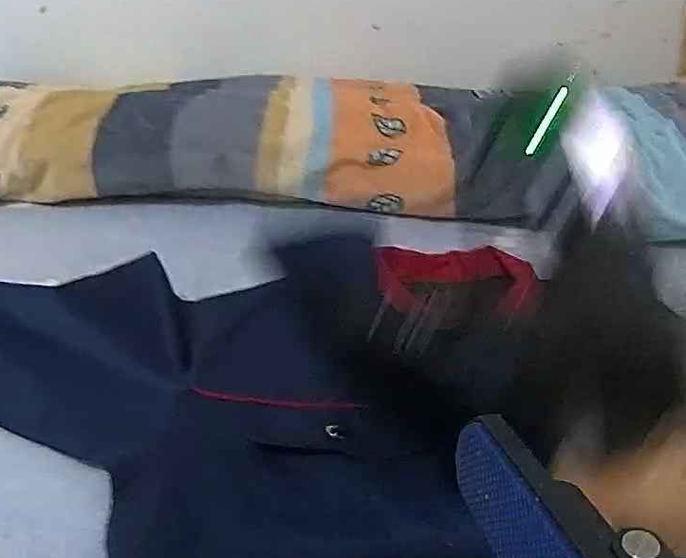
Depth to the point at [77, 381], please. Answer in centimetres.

40.5 centimetres

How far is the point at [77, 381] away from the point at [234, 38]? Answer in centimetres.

95.2 centimetres

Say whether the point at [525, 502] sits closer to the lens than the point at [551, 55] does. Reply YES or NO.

YES

